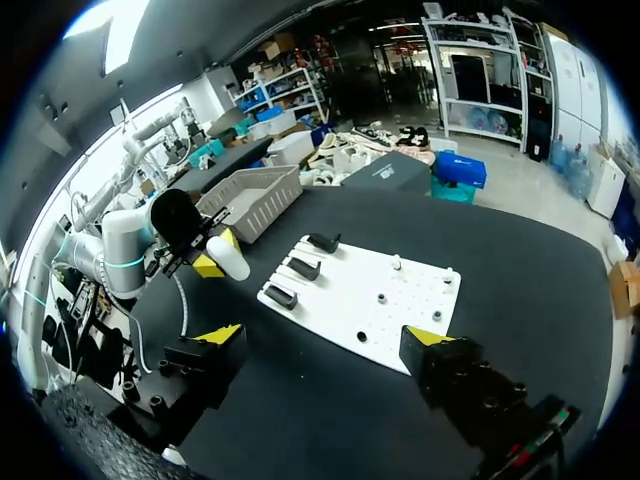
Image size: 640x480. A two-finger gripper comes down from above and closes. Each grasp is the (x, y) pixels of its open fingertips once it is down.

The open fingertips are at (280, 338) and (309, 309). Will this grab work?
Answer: No

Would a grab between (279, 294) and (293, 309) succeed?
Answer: No

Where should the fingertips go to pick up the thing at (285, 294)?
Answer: [[278, 312], [293, 291]]

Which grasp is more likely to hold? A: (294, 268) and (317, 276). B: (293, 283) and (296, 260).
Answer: B

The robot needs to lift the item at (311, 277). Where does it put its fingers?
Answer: [[300, 283], [314, 263]]

